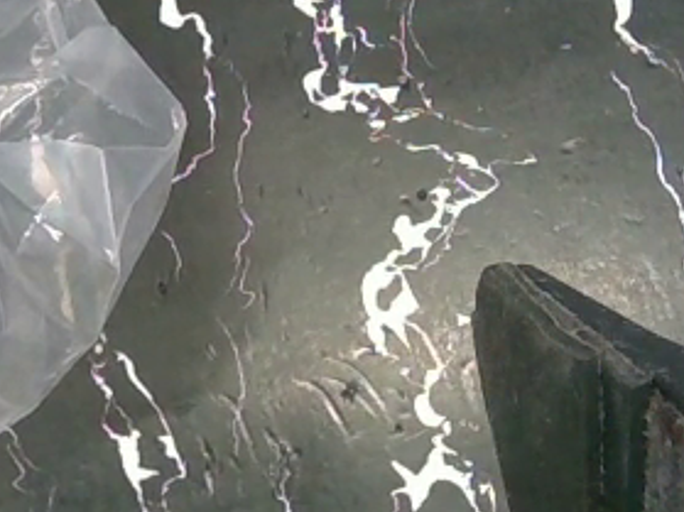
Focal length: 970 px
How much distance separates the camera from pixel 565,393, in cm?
Maybe 11.9 cm.

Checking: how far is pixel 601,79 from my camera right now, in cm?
Approximately 29.9 cm.

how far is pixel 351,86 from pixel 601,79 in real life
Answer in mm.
They're about 77 mm apart.

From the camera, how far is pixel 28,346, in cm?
Roughly 28.7 cm.

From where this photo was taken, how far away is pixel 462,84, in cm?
That's 30.5 cm.

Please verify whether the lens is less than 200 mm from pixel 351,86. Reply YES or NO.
NO

